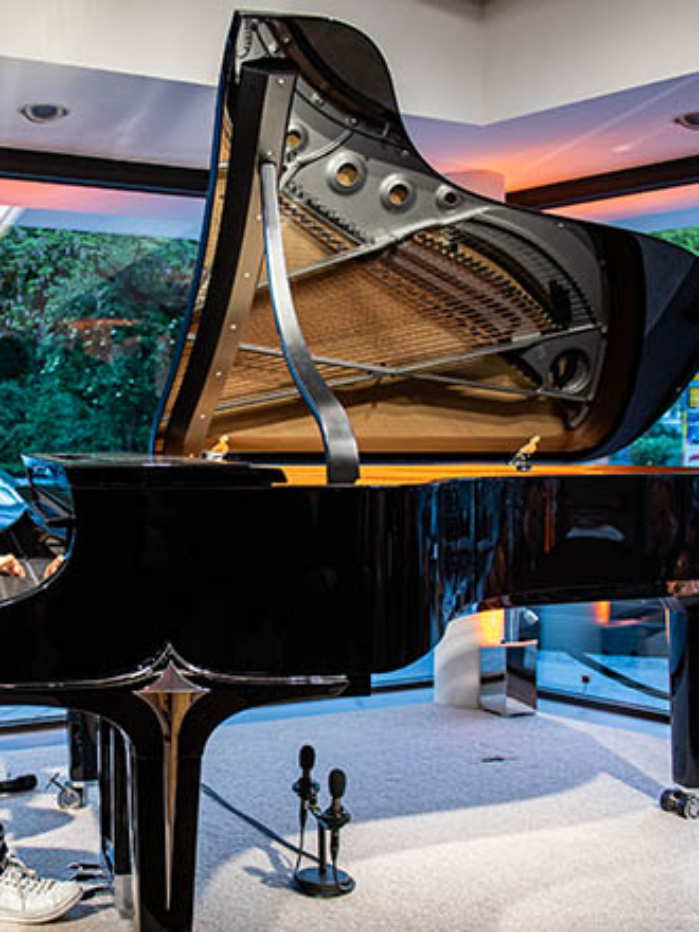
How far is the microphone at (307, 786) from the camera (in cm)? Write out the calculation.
Edges: (310, 744), (299, 839)
Real size across the view ≈ 24.4 cm
Apparent size = √((310 - 299)² + (839 - 744)²) = 96 px
Focal length ≈ 1200 px
Distance = focal length × real size / apparent size = 1200 × 24.4 / 96 = 305.0 cm
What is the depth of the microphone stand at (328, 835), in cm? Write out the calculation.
Edges: (332, 769), (331, 897)
Real size across the view ≈ 32.8 cm
Apparent size = √((332 - 331)² + (897 - 769)²) = 128 px
Distance = focal length × real size / apparent size = 1200 × 32.8 / 128 = 307.5 cm
